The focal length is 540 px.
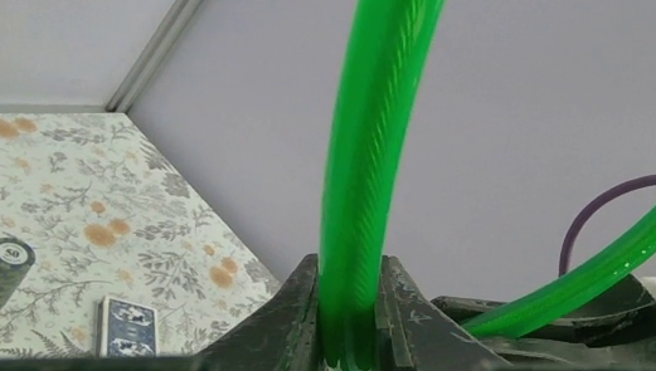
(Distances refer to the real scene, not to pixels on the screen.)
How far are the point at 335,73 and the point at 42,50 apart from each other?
1.377 ft

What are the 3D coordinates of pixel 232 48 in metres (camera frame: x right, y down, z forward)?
(-0.157, -0.227, 0.913)

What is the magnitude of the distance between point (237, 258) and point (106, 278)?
9.62 inches

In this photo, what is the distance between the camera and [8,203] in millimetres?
661

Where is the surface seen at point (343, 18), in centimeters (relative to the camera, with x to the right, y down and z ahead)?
(2.4, -25.5, 83.2)

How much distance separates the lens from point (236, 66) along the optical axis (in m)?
0.914

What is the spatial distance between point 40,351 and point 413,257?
509mm

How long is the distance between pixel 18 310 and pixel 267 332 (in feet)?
1.872

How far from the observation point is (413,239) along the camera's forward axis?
2.725 ft

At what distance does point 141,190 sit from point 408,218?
0.412 metres

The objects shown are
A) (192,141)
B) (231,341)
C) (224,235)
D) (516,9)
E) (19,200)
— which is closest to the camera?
(231,341)

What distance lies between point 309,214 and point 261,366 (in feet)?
2.702

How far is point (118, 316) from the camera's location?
61.4 cm

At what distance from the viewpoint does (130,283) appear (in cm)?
68.8

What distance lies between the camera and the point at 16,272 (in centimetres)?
52.3

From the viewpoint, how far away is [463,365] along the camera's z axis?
0.074m

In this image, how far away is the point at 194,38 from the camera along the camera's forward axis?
3.081 feet

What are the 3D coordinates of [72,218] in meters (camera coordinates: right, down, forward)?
(-0.325, 0.042, 0.710)

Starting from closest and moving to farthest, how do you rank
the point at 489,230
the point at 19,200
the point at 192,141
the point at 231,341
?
the point at 231,341
the point at 19,200
the point at 489,230
the point at 192,141

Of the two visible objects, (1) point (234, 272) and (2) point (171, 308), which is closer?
(2) point (171, 308)

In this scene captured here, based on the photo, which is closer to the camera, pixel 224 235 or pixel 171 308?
pixel 171 308

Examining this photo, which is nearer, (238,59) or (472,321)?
(472,321)

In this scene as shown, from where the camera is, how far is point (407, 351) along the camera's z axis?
3.14 inches
